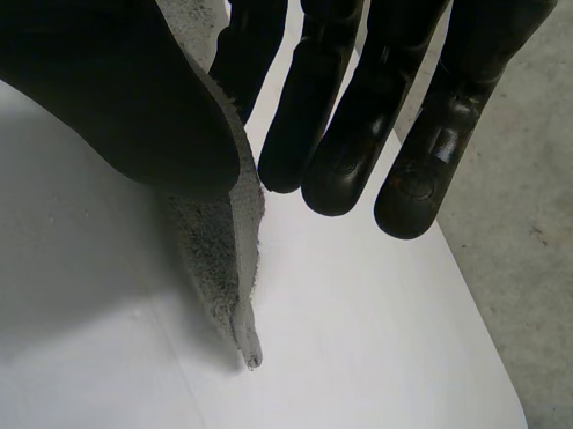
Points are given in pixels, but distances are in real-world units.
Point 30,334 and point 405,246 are 0.393 metres apart.
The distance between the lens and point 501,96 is 0.591 metres.
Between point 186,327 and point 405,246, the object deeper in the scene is point 405,246.
